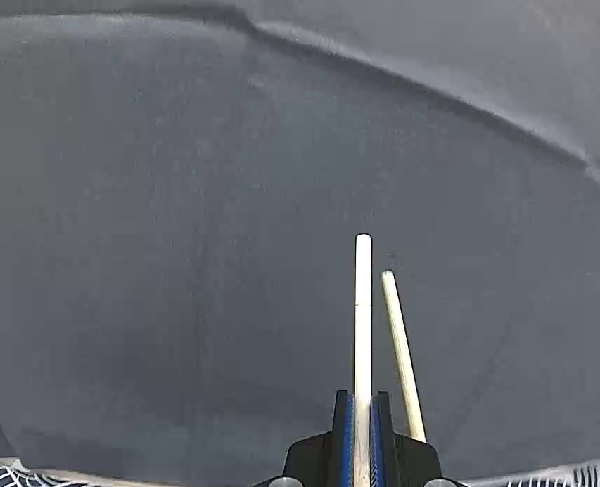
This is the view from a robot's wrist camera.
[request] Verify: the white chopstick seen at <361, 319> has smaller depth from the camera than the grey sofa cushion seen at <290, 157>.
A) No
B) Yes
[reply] B) Yes
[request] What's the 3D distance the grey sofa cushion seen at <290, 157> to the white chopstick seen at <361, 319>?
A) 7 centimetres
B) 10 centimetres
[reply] B) 10 centimetres
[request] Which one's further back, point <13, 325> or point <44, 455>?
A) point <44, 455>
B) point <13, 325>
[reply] A) point <44, 455>
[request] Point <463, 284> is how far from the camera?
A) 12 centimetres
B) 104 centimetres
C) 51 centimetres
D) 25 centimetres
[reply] D) 25 centimetres
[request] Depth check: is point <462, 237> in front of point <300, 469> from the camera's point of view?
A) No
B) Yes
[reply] A) No
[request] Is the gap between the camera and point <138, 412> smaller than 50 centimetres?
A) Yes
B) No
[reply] A) Yes
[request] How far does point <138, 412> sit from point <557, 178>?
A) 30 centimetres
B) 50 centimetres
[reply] A) 30 centimetres
